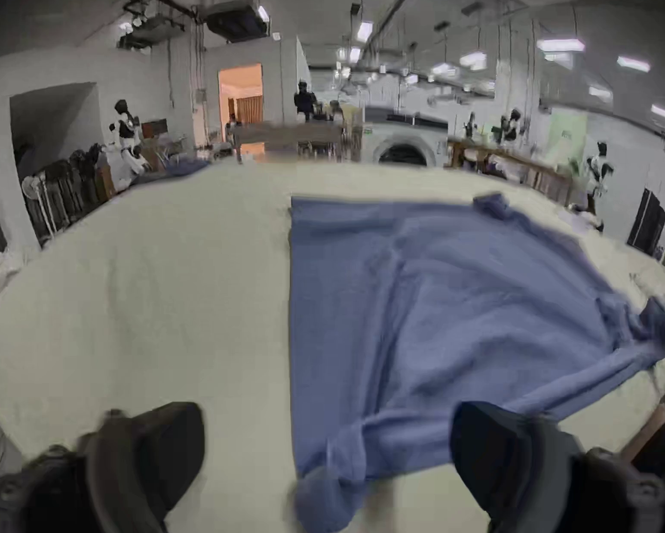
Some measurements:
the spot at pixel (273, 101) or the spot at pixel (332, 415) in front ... spot at pixel (332, 415)
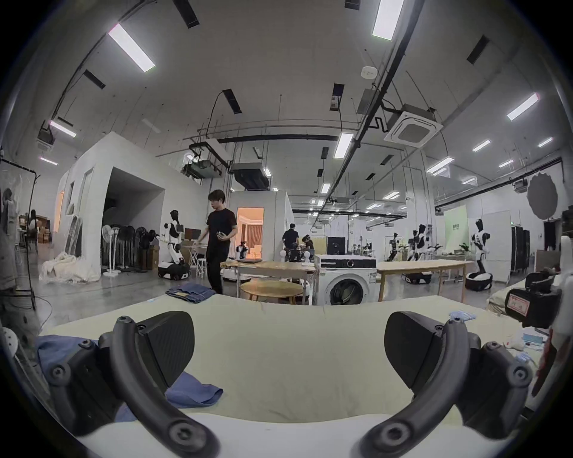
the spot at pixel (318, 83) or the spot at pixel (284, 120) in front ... spot at pixel (318, 83)
